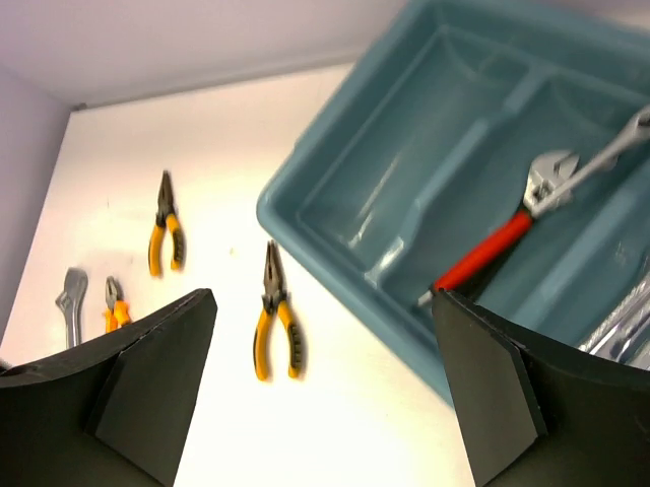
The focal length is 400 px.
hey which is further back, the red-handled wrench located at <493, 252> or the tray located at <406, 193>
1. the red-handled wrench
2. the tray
2
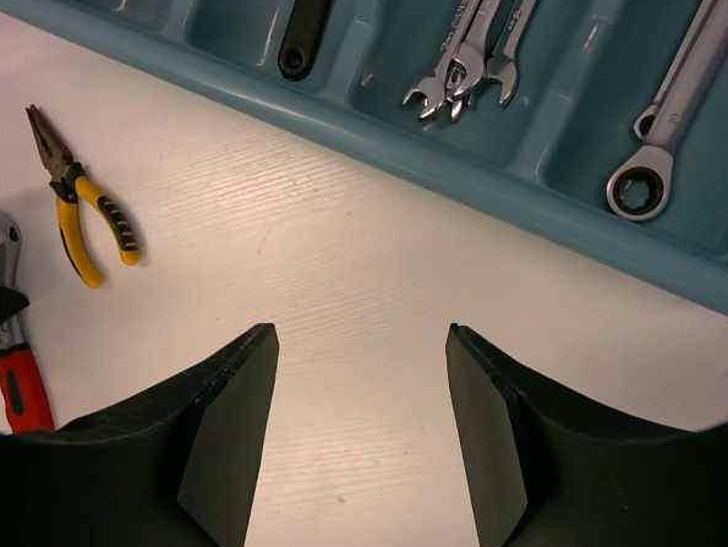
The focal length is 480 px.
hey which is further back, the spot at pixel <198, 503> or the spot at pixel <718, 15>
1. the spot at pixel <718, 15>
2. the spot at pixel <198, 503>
1
